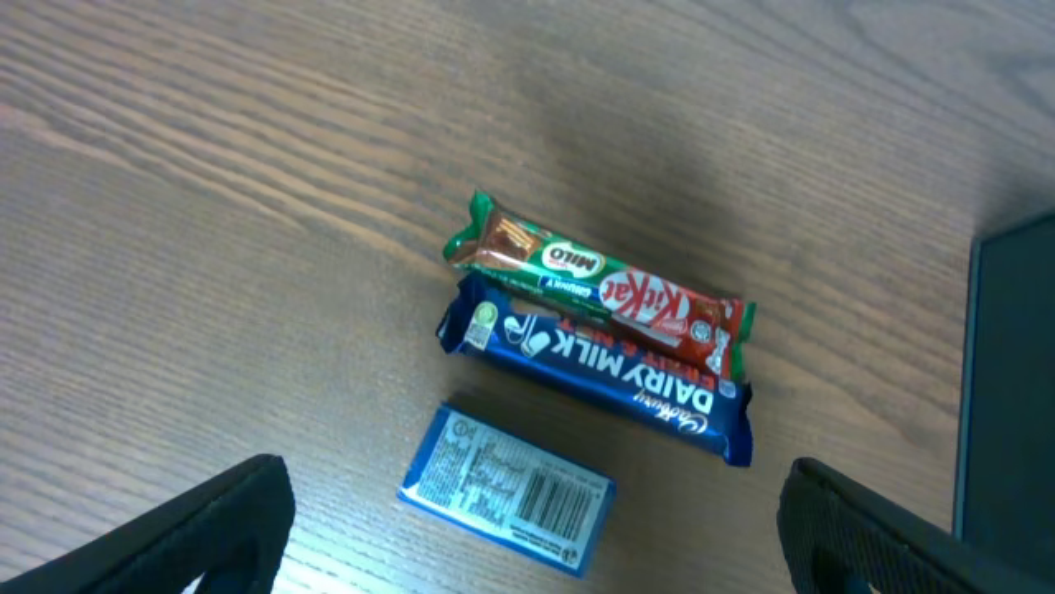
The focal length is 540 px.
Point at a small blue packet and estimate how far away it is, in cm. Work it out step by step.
Location: (492, 484)
Endpoints: (419, 451), (599, 531)
Span in the image = sqrt((599 - 419)^2 + (531 - 451)^2) = 197 px
Physical span: about 7.5 cm
Distance = focal length * physical span / span in the image = 540 * 7.5 / 197 = 20.6 cm
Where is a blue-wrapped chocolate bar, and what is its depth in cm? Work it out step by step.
Location: (595, 365)
Endpoints: (448, 307), (749, 426)
Span in the image = sqrt((749 - 448)^2 + (426 - 307)^2) = 324 px
Physical span: about 13.7 cm
Distance = focal length * physical span / span in the image = 540 * 13.7 / 324 = 22.8 cm
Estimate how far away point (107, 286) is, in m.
0.224
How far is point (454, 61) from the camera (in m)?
0.278
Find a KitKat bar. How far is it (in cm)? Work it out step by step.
Location: (689, 324)
Endpoints: (465, 228), (741, 342)
Span in the image = sqrt((741 - 465)^2 + (342 - 228)^2) = 299 px
Physical span: about 13.3 cm
Distance = focal length * physical span / span in the image = 540 * 13.3 / 299 = 24.0 cm
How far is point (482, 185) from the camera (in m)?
0.260
